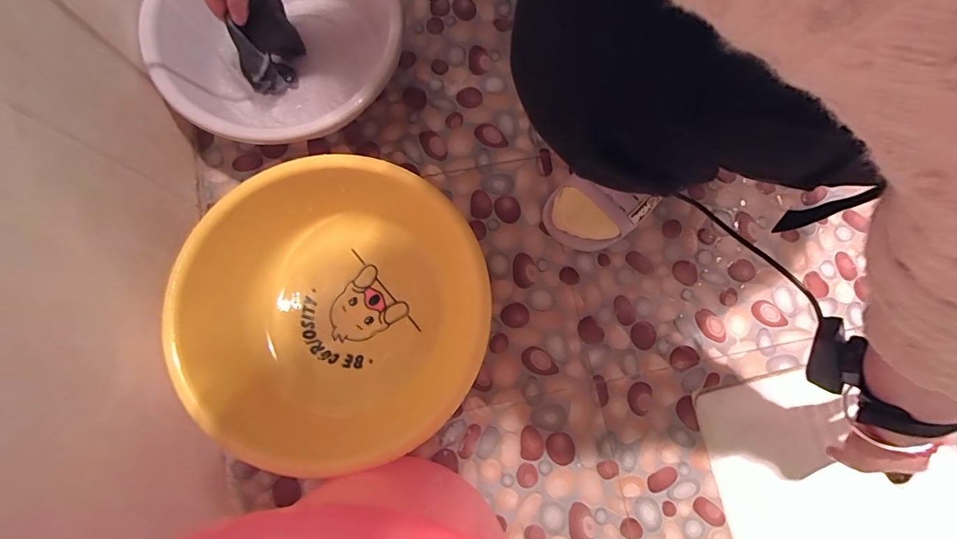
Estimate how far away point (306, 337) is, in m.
0.391
